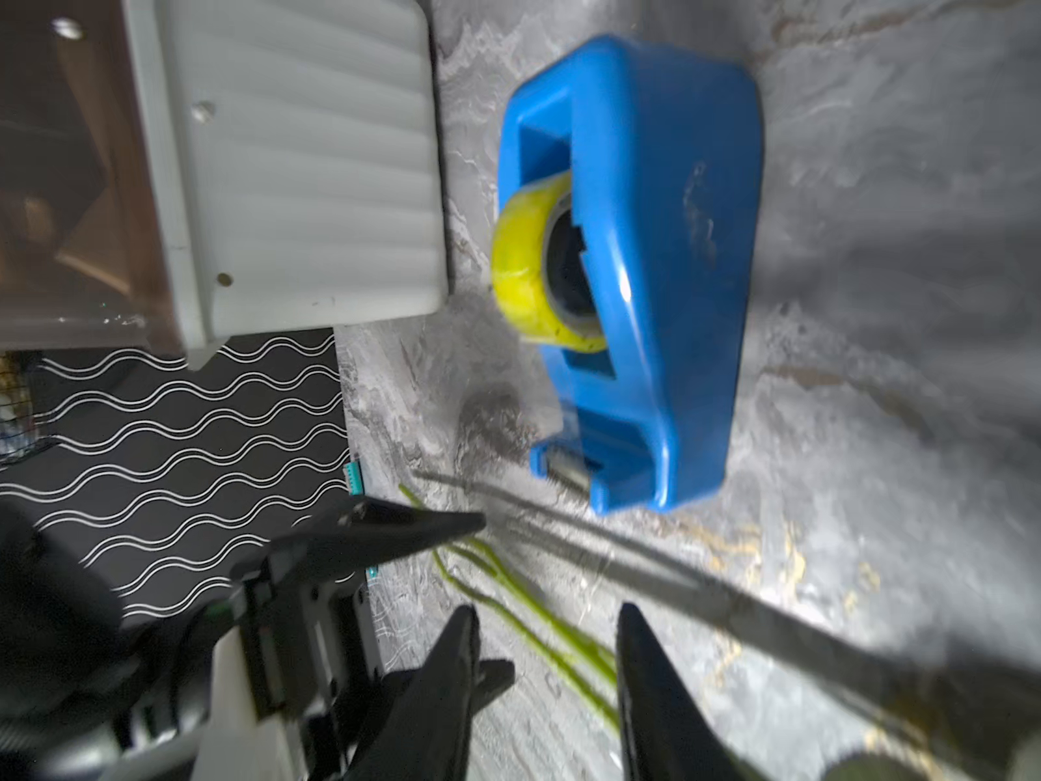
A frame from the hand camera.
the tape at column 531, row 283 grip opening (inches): 0.9
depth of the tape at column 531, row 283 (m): 0.104
